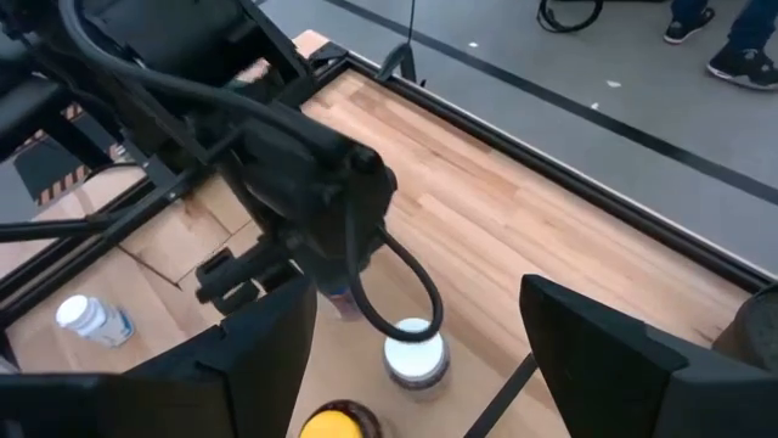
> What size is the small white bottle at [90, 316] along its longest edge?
Approx. 9.3 cm
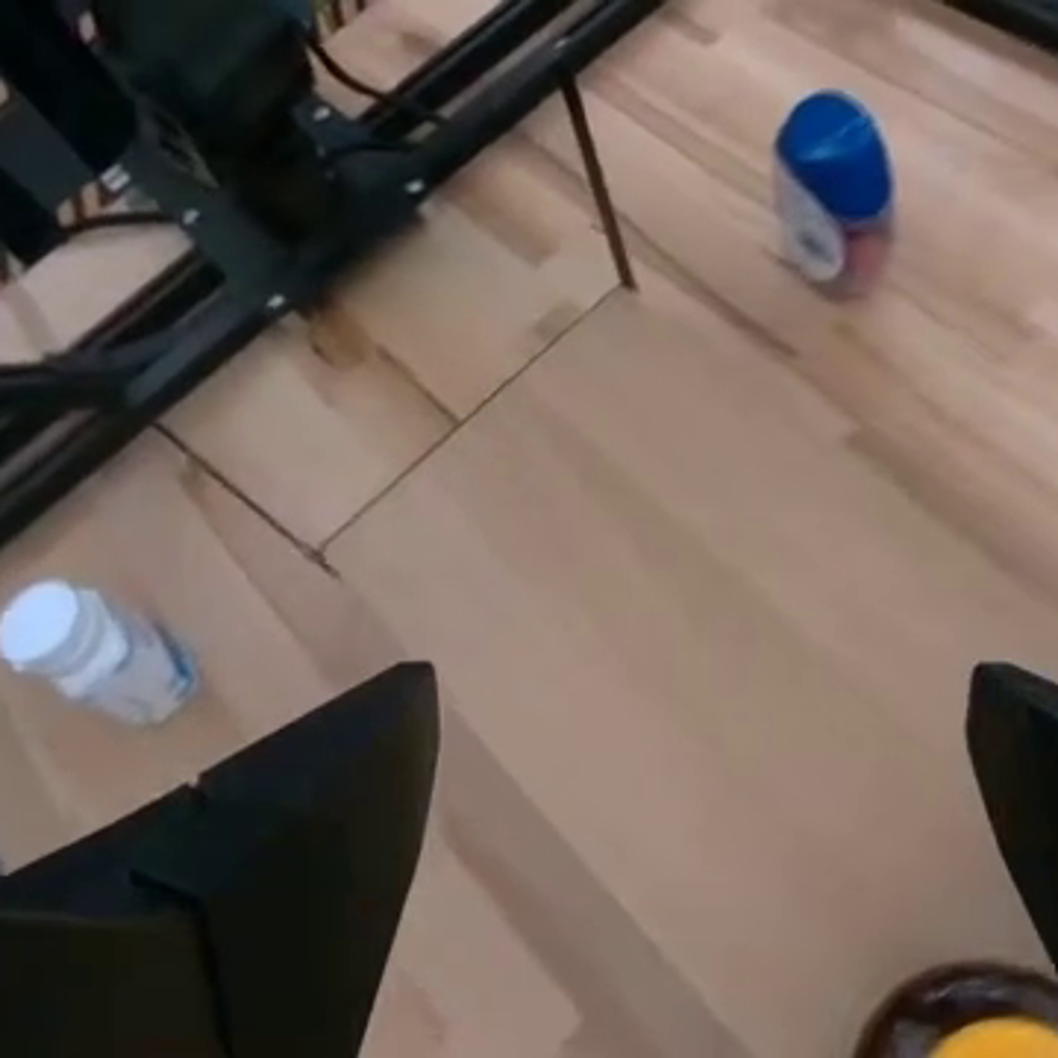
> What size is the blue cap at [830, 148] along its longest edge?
Approx. 6.2 cm
